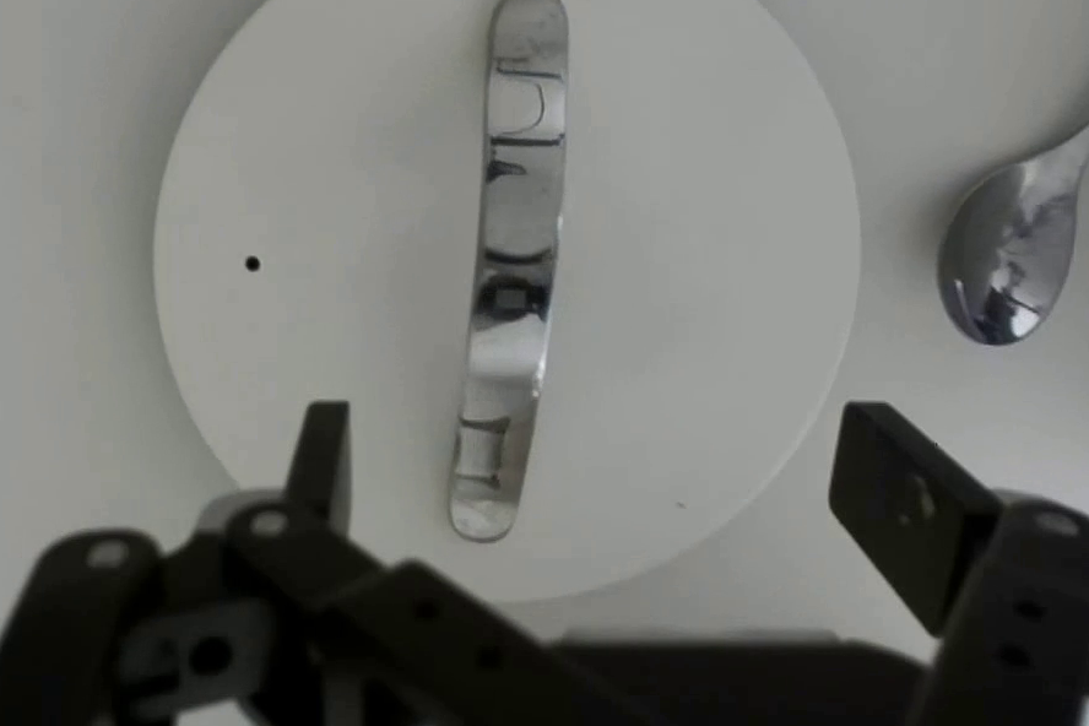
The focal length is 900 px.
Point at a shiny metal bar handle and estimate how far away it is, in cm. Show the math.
Pixel: (526, 79)
Edge pixels: (477, 262), (554, 269)
Size in the image = sqrt((554 - 477)^2 + (269 - 262)^2) = 77 px
Physical size ≈ 2.1 cm
Distance from the camera = focal length * physical size / size in the image = 900 * 2.1 / 77 = 24.5 cm
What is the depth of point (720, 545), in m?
0.292
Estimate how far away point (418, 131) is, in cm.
25.5
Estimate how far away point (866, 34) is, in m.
0.254
